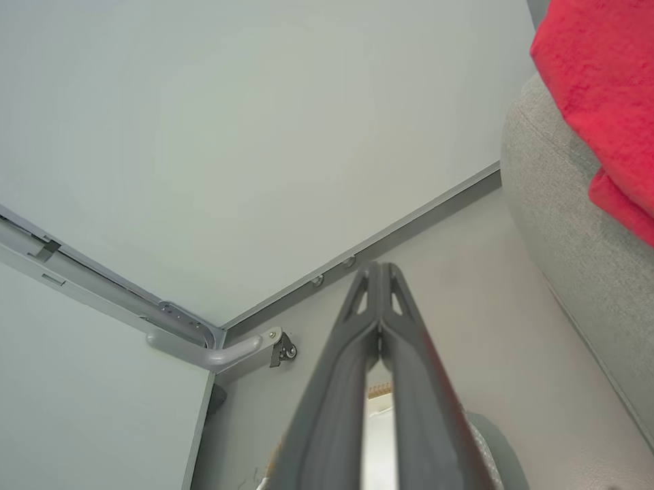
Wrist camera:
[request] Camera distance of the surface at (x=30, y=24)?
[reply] 48.8 cm
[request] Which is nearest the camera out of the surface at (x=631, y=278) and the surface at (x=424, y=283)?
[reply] the surface at (x=631, y=278)
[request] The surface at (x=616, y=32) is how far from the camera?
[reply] 14.6 cm
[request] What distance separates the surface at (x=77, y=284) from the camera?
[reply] 72.5 cm
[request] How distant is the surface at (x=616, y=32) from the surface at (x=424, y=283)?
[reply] 56.1 cm
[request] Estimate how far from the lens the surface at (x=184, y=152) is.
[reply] 62.3 cm
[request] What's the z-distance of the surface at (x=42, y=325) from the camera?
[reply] 61.1 cm
